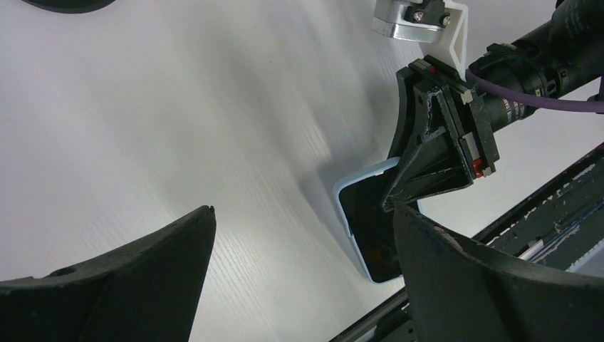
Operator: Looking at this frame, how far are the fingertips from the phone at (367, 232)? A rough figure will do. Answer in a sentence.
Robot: It measures 18 centimetres.
